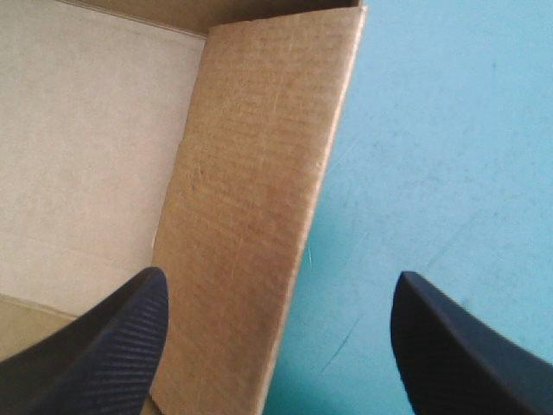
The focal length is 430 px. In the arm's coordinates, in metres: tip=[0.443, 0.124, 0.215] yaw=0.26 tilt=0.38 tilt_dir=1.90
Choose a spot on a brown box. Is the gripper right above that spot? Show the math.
Brown box: pixel (100, 73)
Spot straight below the gripper: (280, 292)
Offset right in the image ≈ -0.106 m
Offset up in the image ≈ 0.098 m
Image right, in the arm's axes = (cos(yaw), sin(yaw)) = (cos(0.26), sin(0.26)) = (0.966, 0.257)
Image up, in the arm's axes = (-sin(yaw), cos(yaw)) = (-0.257, 0.966)
Move = offset right * image right + offset up * image up = -0.106 * (0.966, 0.257) + 0.098 * (-0.257, 0.966) = (-0.128, 0.067) m
Goal = tip + move = (0.443, 0.124) + (-0.128, 0.067) = (0.315, 0.191) m
Length of the move = sqrt((-0.128)^2 + 0.067^2) = 0.144 m
Lined up (within 0.02 m)? 0.144 >= 0.02, so no
